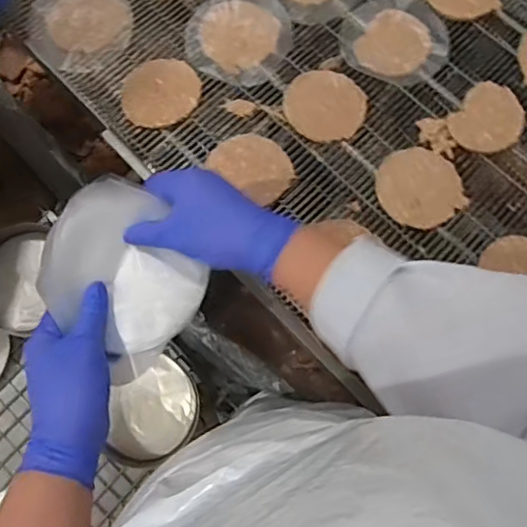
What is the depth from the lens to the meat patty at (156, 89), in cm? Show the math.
Opposite edges: (120, 93), (201, 93)
Actual size across the view ~ 9.0 cm
Size in the image = 201 - 120 = 81 px
Focal length ~ 580 px
Distance from the camera = focal length * actual size / size in the image = 580 * 9.0 / 81 = 64.4 cm
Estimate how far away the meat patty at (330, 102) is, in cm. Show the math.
Opposite edges: (281, 106), (368, 106)
Actual size across the view ~ 9.4 cm
Size in the image = 368 - 281 = 87 px
Distance from the camera = focal length * actual size / size in the image = 580 * 9.4 / 87 = 62.7 cm
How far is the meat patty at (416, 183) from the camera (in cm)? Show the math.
Opposite edges: (374, 188), (463, 188)
Actual size across the view ~ 9.2 cm
Size in the image = 463 - 374 = 89 px
Distance from the camera = focal length * actual size / size in the image = 580 * 9.2 / 89 = 60.0 cm
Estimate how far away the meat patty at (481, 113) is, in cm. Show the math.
Opposite edges: (445, 119), (525, 120)
Actual size across the view ~ 8.7 cm
Size in the image = sqrt((525 - 445)**2 + (120 - 119)**2) = 80 px
Distance from the camera = focal length * actual size / size in the image = 580 * 8.7 / 80 = 63.1 cm
